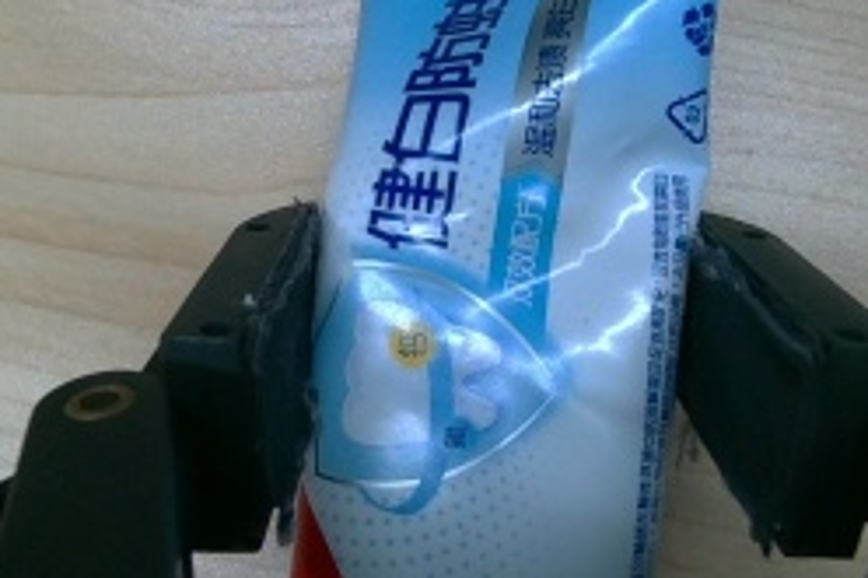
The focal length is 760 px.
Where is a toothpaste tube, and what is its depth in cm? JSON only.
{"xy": [516, 180], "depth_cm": 8.6}
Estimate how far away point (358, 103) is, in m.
0.096
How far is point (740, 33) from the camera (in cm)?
12.4
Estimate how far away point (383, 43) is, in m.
0.098
